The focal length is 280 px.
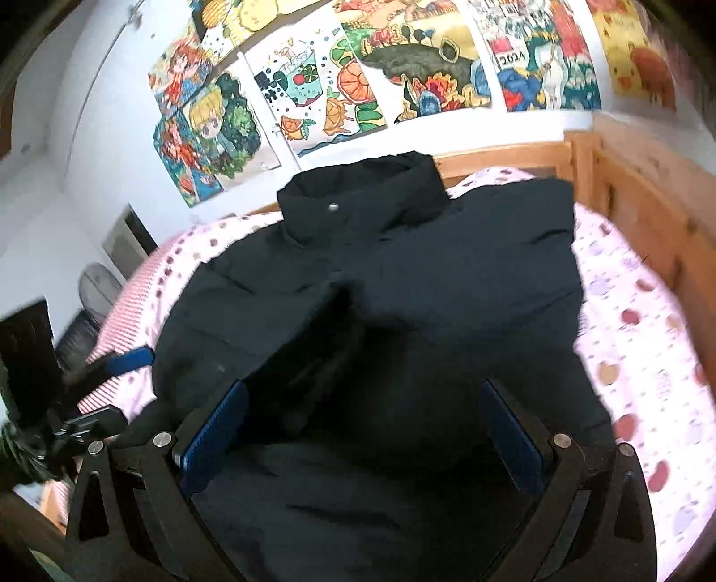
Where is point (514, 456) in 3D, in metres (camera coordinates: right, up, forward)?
(0.051, -0.050, 0.070)

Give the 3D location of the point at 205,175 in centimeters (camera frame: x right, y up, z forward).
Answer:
(-51.9, 43.1, 75.6)

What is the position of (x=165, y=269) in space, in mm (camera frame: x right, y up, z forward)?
(-363, 64, 425)

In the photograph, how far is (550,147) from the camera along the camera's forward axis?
40.0 cm

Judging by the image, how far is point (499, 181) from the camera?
35.5cm

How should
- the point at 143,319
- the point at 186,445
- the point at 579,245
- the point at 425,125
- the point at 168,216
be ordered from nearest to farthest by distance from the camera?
the point at 186,445
the point at 579,245
the point at 143,319
the point at 425,125
the point at 168,216

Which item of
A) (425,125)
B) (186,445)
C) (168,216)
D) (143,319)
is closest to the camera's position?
(186,445)

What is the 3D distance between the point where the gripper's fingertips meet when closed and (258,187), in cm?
79.3

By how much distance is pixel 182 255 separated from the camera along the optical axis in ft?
1.472

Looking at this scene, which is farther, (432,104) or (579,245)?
(432,104)

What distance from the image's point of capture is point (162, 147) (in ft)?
2.288

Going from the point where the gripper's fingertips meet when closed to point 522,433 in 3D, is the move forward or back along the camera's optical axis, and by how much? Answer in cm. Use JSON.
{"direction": "back", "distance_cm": 6.0}

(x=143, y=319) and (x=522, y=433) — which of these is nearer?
(x=522, y=433)

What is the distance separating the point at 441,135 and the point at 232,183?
636 mm

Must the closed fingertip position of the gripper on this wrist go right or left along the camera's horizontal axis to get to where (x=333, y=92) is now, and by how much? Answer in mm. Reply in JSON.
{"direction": "left", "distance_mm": 61}

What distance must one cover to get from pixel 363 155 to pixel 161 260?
20.18 inches

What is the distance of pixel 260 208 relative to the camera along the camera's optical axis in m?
0.790

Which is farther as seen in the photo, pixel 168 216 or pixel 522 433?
pixel 168 216

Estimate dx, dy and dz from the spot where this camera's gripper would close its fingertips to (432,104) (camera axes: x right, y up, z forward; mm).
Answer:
(156, 464, 341)

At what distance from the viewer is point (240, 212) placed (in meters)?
0.842

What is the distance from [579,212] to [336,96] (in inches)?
21.68

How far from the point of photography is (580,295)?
19.1 cm

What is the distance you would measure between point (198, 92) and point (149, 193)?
0.591m

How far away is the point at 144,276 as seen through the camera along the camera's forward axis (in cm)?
41.8

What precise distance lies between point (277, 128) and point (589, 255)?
0.716 metres

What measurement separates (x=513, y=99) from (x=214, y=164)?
33.52 inches

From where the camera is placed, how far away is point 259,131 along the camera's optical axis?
608 mm
